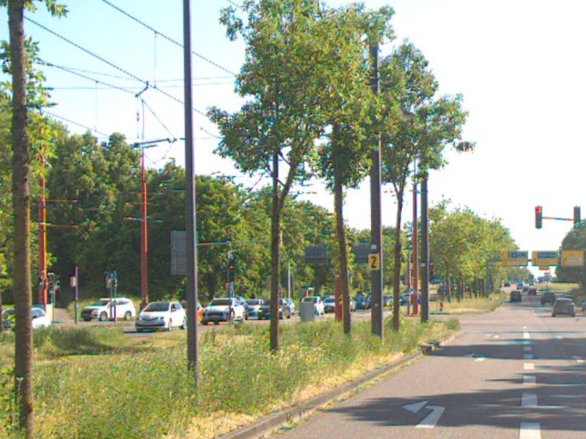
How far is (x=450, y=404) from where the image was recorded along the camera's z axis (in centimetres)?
2025

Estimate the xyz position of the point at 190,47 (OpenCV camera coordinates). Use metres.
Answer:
(-1.18, -1.91, 16.57)

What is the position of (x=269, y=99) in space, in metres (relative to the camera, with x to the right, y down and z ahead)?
(-0.36, -1.81, 22.25)

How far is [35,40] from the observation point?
11967 mm

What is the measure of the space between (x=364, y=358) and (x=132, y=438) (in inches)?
735

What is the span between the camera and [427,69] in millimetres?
42994

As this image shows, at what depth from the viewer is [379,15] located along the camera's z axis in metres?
31.1

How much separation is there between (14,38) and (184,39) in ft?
15.8

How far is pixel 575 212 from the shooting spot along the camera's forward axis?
2846 inches

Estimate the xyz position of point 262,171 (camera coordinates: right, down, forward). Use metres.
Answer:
(-0.46, -0.70, 21.43)

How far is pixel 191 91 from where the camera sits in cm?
1651

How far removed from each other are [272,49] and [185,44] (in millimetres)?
4736

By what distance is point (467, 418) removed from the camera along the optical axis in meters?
18.0

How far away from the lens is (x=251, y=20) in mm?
21553

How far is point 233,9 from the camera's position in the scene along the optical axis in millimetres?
21331

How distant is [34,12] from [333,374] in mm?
12378
